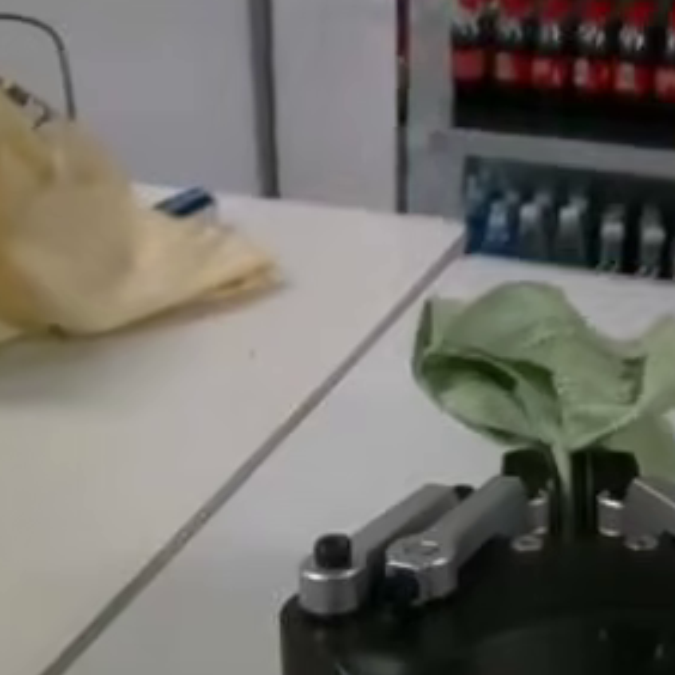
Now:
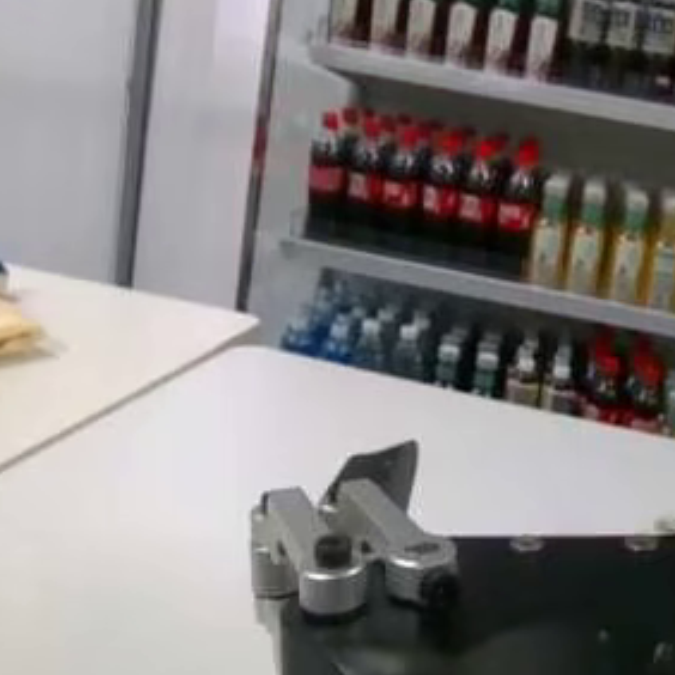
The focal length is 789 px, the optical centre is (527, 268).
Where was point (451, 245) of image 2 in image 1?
[606, 120]
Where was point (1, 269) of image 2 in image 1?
[210, 199]
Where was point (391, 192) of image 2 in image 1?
[540, 71]
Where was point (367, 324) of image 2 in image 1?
[525, 210]
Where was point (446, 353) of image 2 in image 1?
[609, 233]
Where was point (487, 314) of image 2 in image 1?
[647, 189]
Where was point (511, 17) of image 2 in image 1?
out of view
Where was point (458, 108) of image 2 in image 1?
out of view
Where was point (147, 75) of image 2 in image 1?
out of view
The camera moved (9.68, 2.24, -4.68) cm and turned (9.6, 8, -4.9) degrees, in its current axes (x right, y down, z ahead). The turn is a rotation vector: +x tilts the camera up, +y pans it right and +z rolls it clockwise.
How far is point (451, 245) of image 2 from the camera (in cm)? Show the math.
In image 1: (606, 120)
Lens distortion: small
Corrected for the turn = (606, 120) rotated by (-9.6, -8, 4.9) degrees = (502, 257)
Disparity in x = 502 - 451 = 51 px
Pixels from centre = 502 - 527 = -25 px
Depth = (focal length * move right - pixels from centre * move ahead) / disparity = (789 * 9.68 - (-25) * (-4.68)) / 51 = (7637.52 - 117) / 51 = 7520.52 / 51 = 147.5 cm
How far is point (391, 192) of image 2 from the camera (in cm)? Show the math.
In image 1: (540, 71)
Lens distortion: small
Corrected for the turn = (540, 71) rotated by (-9.6, -8, 4.9) degrees = (441, 203)
Disparity in x = 441 - 391 = 50 px
Pixels from centre = 441 - 527 = -86 px
Depth = (focal length * move right - pixels from centre * move ahead) / disparity = (789 * 9.68 - (-86) * (-4.68)) / 50 = (7637.52 - 402.48) / 50 = 7235.04 / 50 = 144.7 cm
